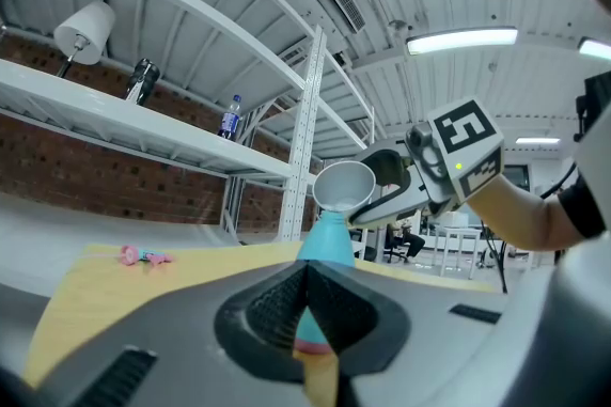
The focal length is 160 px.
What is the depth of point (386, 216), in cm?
17.0
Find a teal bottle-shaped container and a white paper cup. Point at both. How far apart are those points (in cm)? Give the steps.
Teal bottle-shaped container: pixel (327, 243), depth ~ 15.0 cm
White paper cup: pixel (344, 186), depth ~ 22.0 cm
Difference across the image ~ 6.2 cm
Depth difference = 22.0 - 15.0 = 7.0 cm
Distance = sqrt(difference across the image**2 + depth difference**2) = sqrt(6.2**2 + 7.0**2) = 9.4 cm
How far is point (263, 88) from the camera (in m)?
0.763
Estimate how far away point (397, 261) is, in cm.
261.9
